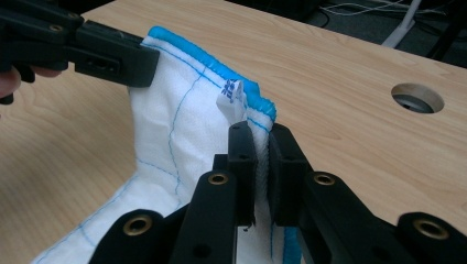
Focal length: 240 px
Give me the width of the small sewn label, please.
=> 1 centimeter
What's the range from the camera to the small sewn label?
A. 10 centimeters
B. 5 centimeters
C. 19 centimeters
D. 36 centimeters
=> A
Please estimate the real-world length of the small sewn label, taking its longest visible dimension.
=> 2 centimeters
